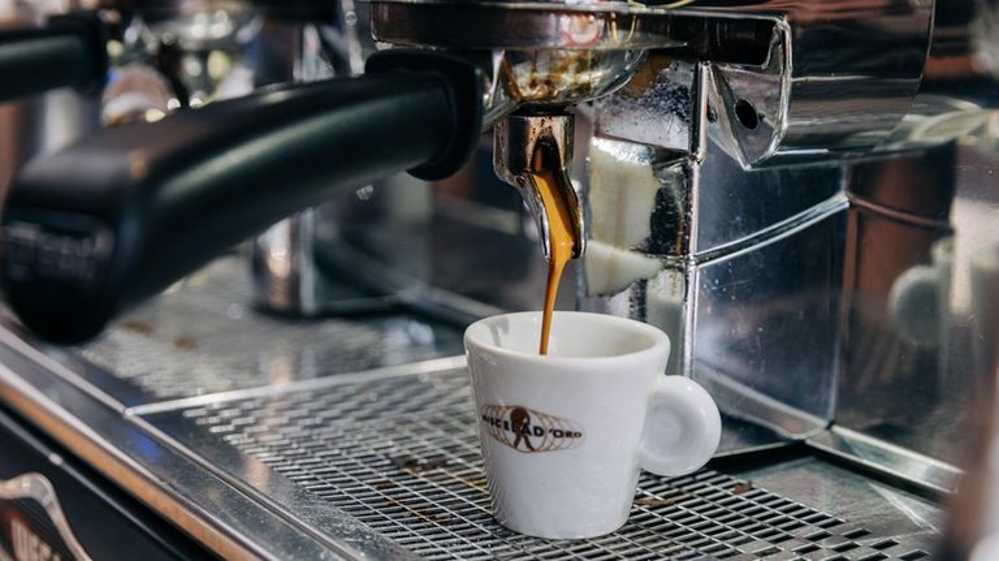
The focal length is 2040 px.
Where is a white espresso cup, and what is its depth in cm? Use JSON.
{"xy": [579, 418], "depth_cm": 61.9}
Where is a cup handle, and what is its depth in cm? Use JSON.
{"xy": [679, 427], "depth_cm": 63.6}
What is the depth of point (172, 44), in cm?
88.8
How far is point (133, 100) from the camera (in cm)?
90.6
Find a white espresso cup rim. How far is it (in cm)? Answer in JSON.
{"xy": [569, 361], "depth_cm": 61.2}
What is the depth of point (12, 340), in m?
0.87
